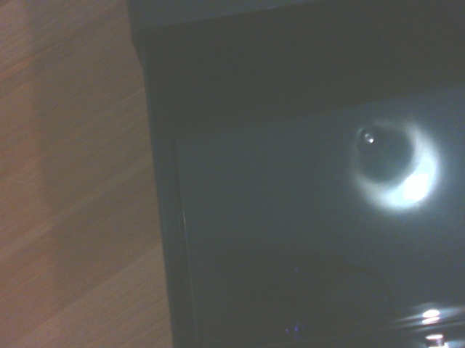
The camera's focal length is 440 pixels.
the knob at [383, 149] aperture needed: 34 millimetres
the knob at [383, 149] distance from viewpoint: 279 millimetres
